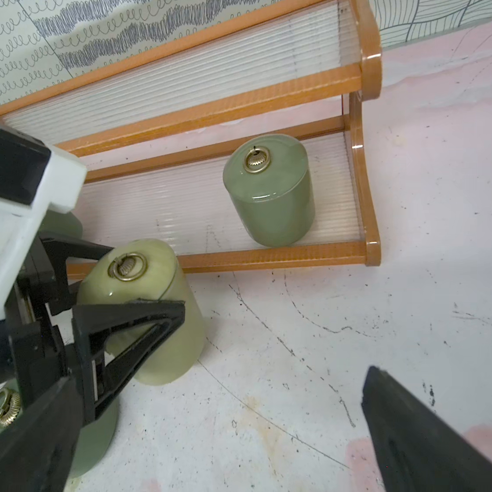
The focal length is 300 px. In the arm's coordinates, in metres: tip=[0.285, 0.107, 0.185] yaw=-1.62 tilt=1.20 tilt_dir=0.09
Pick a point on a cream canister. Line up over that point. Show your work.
Cream canister: at (167, 285)
Where the gripper would land: (299, 451)
Gap right in the image ≈ -0.063 m
Gap up in the image ≈ 0.081 m
Image right, in the arm's axes = (cos(yaw), sin(yaw)) = (cos(-1.62), sin(-1.62)) = (-0.049, -0.999)
Image up, in the arm's axes = (-sin(yaw), cos(yaw)) = (0.999, -0.049)
Move = gap right × image right + gap up × image up = -0.063 × (-0.049, -0.999) + 0.081 × (0.999, -0.049) = (0.084, 0.059) m
New position = tip + move = (0.285, 0.107) + (0.084, 0.059) = (0.369, 0.166) m
Distance to move = √(0.084² + 0.059²) = 0.103 m
Already lined up (within 0.02 m)? 0.103 ≥ 0.02, so no
